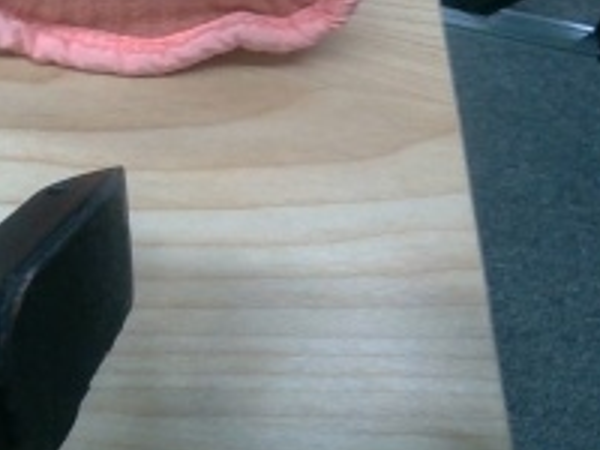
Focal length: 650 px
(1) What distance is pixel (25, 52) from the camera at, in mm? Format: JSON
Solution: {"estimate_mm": 150}
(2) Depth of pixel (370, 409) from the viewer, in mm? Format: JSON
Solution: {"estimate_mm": 120}
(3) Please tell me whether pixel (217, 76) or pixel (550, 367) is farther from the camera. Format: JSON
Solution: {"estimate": "pixel (550, 367)"}
